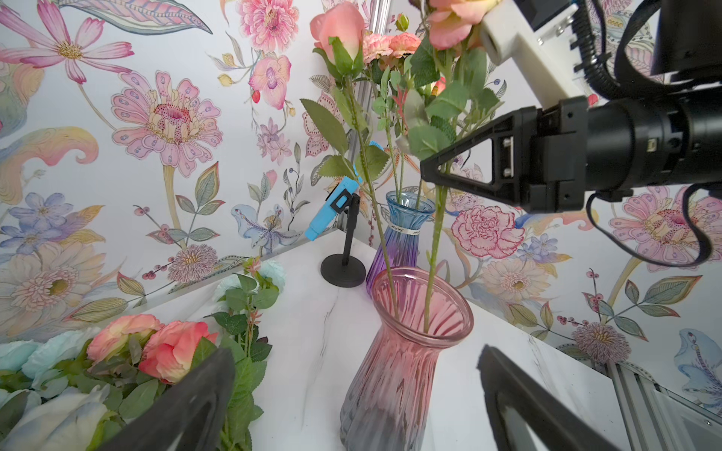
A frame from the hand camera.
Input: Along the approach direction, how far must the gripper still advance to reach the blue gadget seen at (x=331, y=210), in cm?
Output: around 40.5 centimetres
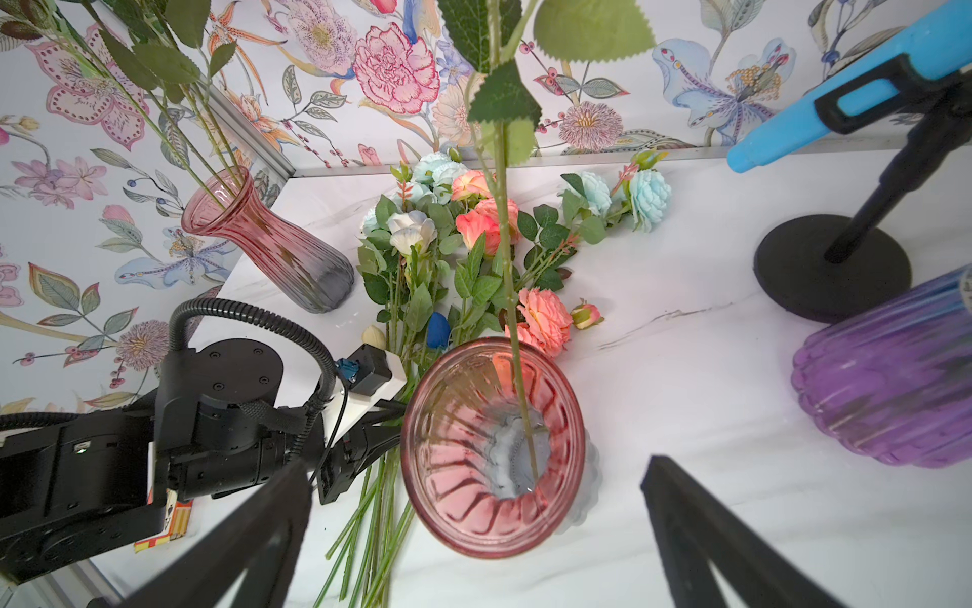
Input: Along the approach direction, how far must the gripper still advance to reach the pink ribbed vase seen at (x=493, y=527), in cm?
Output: around 3.8 centimetres
